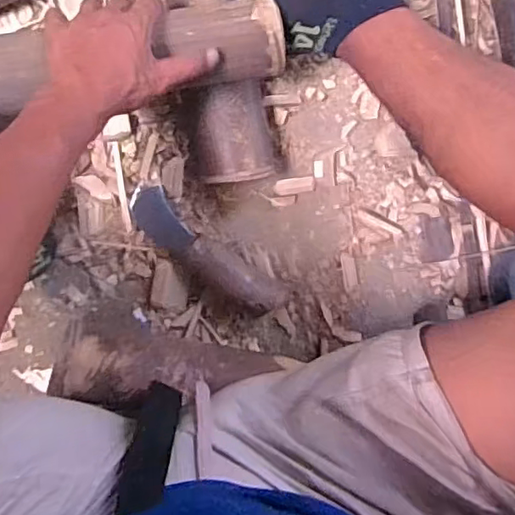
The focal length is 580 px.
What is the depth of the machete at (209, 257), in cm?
62.8
